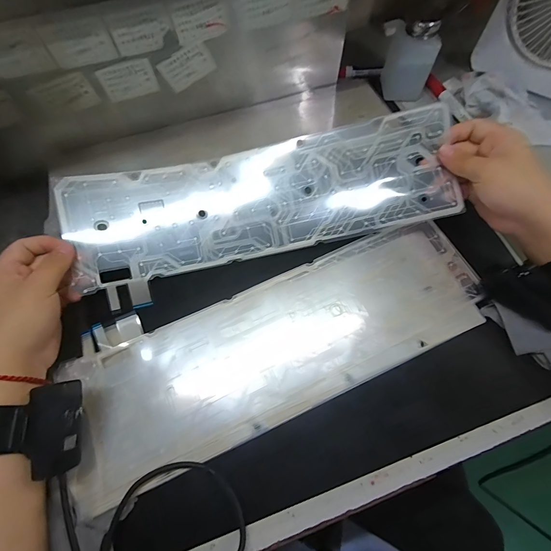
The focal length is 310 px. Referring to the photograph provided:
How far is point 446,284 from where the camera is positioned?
0.343 m

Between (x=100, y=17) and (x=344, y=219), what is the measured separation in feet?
1.024

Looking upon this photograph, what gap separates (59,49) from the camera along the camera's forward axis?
0.307 meters

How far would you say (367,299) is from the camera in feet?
1.112

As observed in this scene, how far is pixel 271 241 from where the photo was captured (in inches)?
14.16

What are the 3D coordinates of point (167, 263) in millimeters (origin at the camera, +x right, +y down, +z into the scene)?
(-122, -14, 348)

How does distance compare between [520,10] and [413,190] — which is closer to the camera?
[413,190]

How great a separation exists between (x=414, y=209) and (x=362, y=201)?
0.057m

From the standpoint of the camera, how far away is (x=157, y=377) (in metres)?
0.307

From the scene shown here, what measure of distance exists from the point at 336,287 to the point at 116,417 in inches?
10.18

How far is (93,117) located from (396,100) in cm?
41.6

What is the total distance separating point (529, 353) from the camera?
0.312 metres

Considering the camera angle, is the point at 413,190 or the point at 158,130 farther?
the point at 158,130

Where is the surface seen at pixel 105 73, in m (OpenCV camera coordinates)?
(-0.186, -0.222, 0.338)

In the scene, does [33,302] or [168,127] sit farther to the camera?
[168,127]

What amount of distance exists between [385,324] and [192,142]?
361 millimetres

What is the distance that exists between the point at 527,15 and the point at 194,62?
441 millimetres

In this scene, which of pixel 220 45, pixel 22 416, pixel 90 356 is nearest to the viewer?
pixel 22 416

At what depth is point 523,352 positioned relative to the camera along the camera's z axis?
12.32 inches

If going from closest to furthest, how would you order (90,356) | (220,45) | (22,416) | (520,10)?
(22,416) < (90,356) < (220,45) < (520,10)

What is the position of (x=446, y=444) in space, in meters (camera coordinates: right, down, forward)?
(0.158, 0.157, 0.286)

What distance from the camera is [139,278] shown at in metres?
0.339

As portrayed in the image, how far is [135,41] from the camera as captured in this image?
32.0cm
